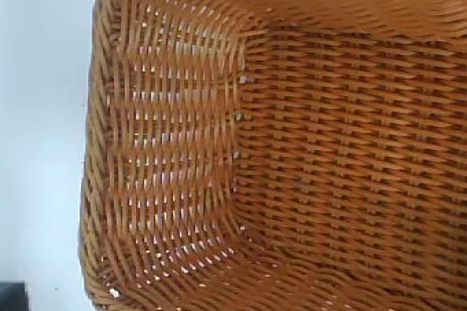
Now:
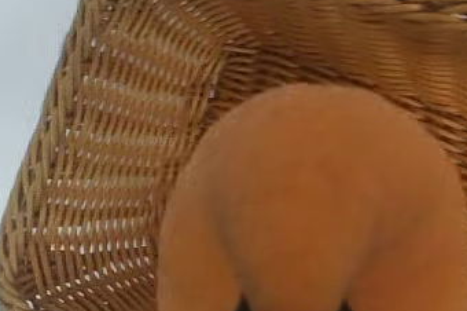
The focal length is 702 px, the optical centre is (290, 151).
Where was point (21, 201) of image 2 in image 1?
[88, 209]
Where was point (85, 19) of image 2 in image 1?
[97, 46]
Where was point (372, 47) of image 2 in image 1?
[332, 1]
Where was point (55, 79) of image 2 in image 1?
[89, 100]
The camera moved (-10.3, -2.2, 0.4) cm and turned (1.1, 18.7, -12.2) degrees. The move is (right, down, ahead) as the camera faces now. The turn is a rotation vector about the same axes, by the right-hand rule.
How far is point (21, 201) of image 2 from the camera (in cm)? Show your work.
In image 1: (88, 209)
Lens distortion: small
Without the rotation = (88, 209) rotated by (-1.1, -18.7, 12.2) degrees = (-207, 155)
Disparity in x = -207 − 21 = -228 px
Pixels from centre = -207 − 290 = -497 px
Depth = (focal length × move right − pixels from centre × move ahead) ÷ disparity = (702 × (-10.3) − (-497) × 0.4) ÷ (-228) = (-7230.6 − (-198.8)) ÷ (-228) = -7031.8 ÷ (-228) = 30.8 cm
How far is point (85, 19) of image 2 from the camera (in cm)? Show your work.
In image 1: (97, 46)
Lens distortion: small
Without the rotation = (97, 46) rotated by (-1.1, -18.7, 12.2) degrees = (-150, -27)
Disparity in x = -150 − 85 = -235 px
Pixels from centre = -150 − 290 = -440 px
Depth = (focal length × move right − pixels from centre × move ahead) ÷ disparity = (702 × (-10.3) − (-440) × 0.4) ÷ (-235) = (-7230.6 − (-176)) ÷ (-235) = -7054.6 ÷ (-235) = 30.0 cm
